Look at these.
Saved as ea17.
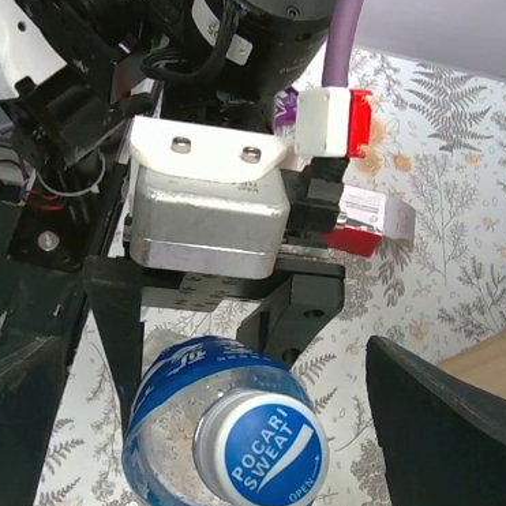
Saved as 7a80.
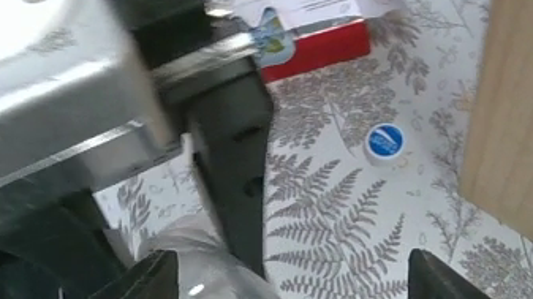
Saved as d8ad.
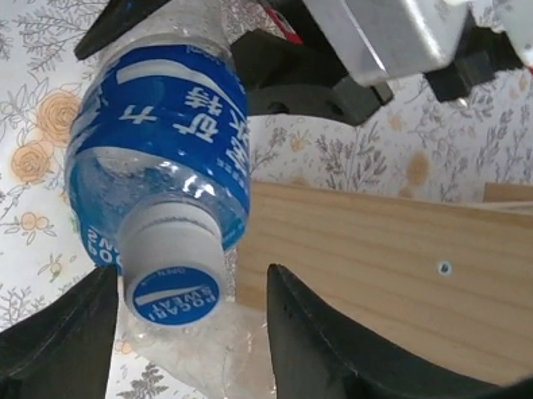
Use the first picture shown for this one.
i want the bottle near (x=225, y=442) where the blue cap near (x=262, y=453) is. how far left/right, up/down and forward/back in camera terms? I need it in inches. 0.3 to the right, 0.1 down and 0.0 forward
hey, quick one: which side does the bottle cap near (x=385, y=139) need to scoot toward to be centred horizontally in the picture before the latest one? left
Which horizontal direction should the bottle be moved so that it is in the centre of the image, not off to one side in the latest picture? right
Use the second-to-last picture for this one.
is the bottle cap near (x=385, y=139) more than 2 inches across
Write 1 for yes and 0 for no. 0
